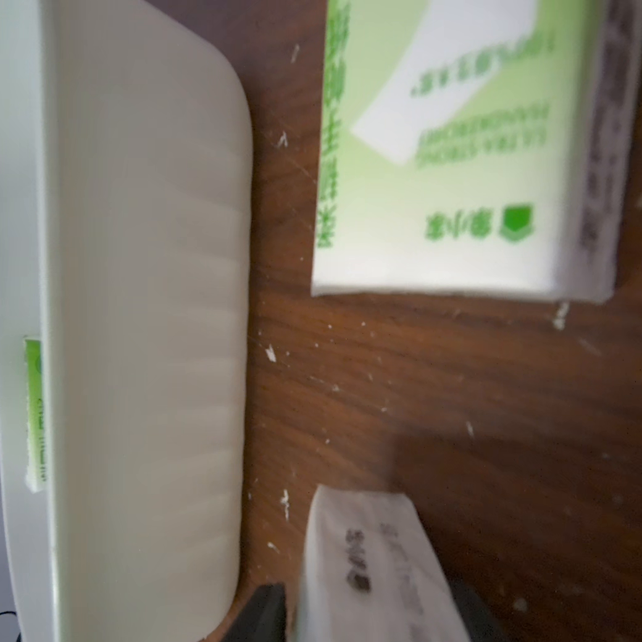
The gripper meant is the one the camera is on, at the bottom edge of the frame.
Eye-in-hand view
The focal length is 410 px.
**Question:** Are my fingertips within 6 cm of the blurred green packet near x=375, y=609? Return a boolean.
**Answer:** True

